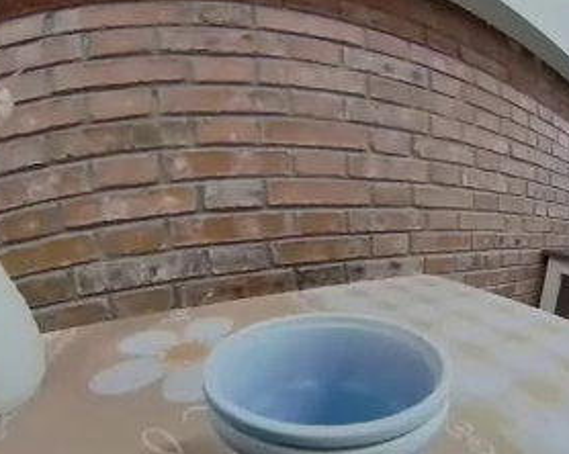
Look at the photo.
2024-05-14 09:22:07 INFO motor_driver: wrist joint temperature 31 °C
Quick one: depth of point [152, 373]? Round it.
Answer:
I'd estimate 9 in.
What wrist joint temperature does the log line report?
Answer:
The log line reports a wrist joint temperature of 31 °C.
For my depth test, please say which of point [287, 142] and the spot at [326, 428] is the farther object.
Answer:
Probably point [287, 142].
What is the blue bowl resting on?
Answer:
A table with a flower-patterned covering.
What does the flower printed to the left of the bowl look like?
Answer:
It has white petals around an orange-brown centre.
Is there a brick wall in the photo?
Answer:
Yes, there is a brick wall in the background.
